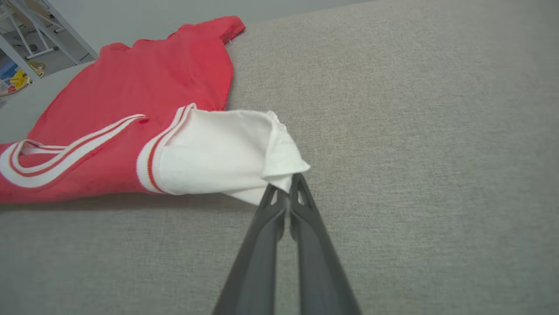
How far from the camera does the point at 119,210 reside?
197 mm

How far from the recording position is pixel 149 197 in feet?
0.65

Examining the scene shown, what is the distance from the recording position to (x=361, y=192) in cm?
16.1

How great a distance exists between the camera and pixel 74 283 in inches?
6.86

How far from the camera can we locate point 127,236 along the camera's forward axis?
18.3 cm

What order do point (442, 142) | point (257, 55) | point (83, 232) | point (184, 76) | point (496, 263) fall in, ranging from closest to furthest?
point (496, 263)
point (442, 142)
point (83, 232)
point (184, 76)
point (257, 55)

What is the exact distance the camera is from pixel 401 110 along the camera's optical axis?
190mm

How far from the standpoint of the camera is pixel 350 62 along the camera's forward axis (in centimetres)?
23.7

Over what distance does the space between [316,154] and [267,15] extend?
509mm

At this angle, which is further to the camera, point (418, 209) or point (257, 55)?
point (257, 55)

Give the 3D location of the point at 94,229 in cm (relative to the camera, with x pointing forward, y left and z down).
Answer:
(19.4, 17.2, 6.8)

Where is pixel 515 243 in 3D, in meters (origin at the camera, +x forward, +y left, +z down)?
(0.128, -0.150, 0.055)

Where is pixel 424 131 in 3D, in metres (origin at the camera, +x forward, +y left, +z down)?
(0.176, -0.121, -0.021)

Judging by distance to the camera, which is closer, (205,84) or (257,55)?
(205,84)

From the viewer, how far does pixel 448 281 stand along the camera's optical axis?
0.13 metres

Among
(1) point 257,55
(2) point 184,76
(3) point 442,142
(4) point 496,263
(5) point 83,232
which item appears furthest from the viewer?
(1) point 257,55

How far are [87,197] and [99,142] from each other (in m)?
0.07

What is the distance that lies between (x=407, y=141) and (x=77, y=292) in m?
0.30

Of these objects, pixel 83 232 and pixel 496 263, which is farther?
pixel 83 232

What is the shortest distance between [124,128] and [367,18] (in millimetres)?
324

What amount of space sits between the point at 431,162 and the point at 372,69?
0.12m

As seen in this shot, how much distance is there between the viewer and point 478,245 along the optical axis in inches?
5.19

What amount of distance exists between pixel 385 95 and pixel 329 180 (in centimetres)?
10.4
